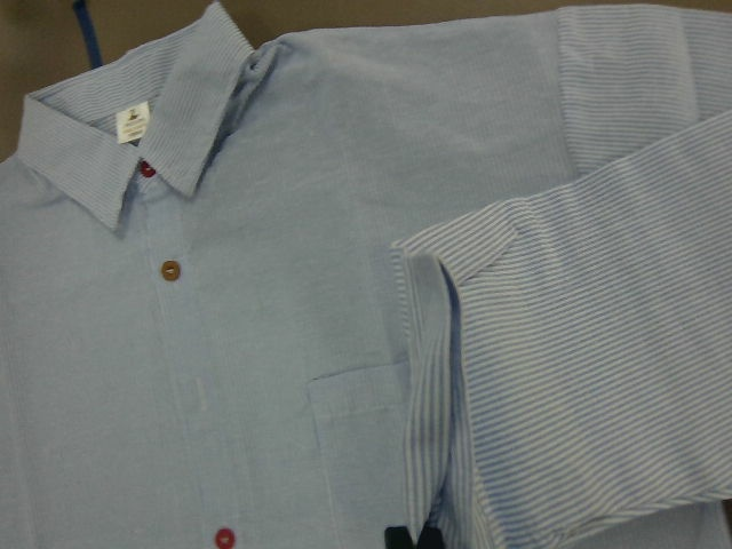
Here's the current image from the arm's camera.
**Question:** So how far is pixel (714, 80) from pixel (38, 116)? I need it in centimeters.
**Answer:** 41.8 centimeters

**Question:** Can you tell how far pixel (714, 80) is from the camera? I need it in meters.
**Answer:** 0.264 meters

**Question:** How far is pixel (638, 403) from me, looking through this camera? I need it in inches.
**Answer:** 9.2 inches

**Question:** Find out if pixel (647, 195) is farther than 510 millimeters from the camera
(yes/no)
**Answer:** no

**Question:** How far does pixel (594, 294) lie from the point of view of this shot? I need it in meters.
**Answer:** 0.255 meters

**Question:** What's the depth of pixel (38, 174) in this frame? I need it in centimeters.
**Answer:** 37.2 centimeters

